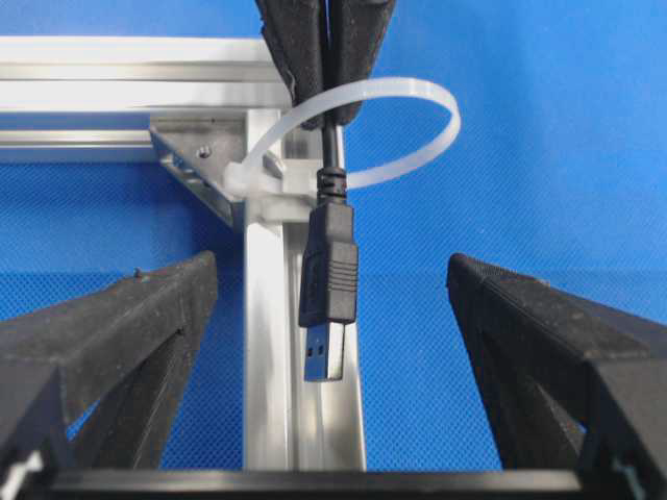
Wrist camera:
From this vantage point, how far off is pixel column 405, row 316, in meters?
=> 0.206 m
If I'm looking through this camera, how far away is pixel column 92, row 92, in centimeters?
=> 20.4 cm
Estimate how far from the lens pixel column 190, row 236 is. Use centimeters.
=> 21.2 cm
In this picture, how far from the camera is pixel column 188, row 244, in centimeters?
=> 21.1 cm
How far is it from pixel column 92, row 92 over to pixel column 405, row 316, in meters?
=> 0.119 m
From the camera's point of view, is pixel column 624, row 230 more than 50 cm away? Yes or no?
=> No
